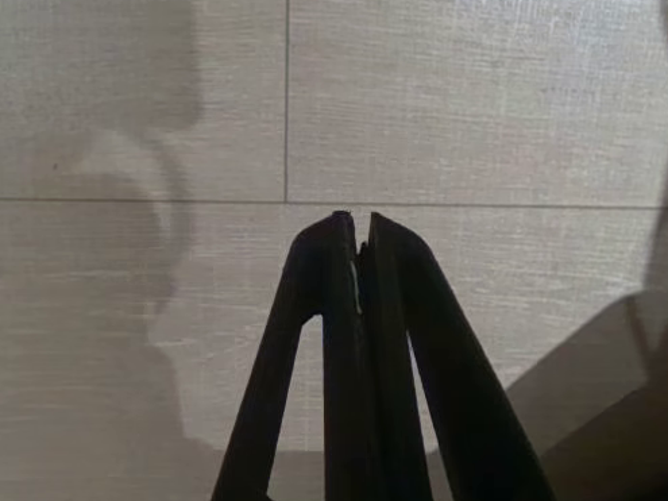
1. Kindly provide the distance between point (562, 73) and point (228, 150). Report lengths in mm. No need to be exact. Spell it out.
One hundred sixty-four millimetres
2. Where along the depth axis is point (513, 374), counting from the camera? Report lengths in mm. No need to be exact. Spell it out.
Four hundred eighty-six millimetres
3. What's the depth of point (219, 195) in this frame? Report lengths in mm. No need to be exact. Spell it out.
Four hundred forty-three millimetres
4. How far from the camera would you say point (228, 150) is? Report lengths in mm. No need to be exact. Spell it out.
Four hundred thirty-five millimetres
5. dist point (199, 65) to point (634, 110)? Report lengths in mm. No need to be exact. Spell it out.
Two hundred twelve millimetres
